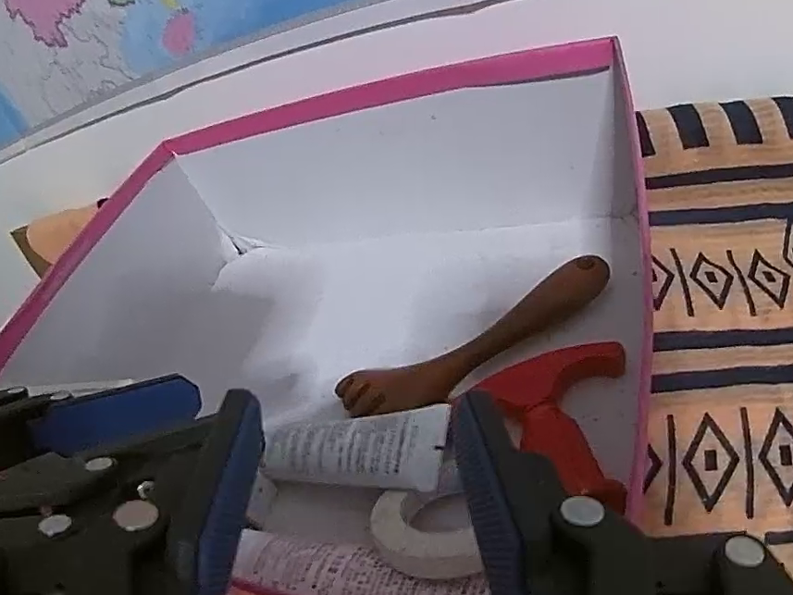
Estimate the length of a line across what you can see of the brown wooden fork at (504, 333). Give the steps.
Real size ≈ 14.0 cm
Edge pixels: (346, 415), (609, 279)
Size in the image = sqrt((609 - 346)^2 + (415 - 279)^2) = 296 px
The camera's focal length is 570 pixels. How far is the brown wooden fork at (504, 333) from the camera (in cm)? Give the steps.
Depth = focal length * real size / size in the image = 570 * 14.0 / 296 = 27.0 cm
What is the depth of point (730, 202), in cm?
24.9
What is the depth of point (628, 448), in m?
0.193
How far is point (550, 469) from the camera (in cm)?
8.8
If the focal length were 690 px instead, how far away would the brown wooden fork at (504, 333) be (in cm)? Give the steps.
Depth = focal length * real size / size in the image = 690 * 14.0 / 296 = 32.6 cm
